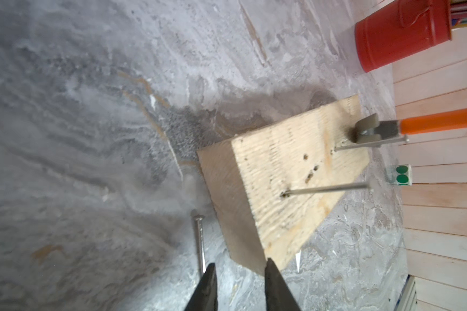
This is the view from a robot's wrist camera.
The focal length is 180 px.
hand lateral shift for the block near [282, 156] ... 2.6 cm to the right
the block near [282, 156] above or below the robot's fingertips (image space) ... above
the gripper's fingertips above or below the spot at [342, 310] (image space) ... above
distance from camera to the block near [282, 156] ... 11.4 cm
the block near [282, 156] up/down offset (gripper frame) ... 4.1 cm up
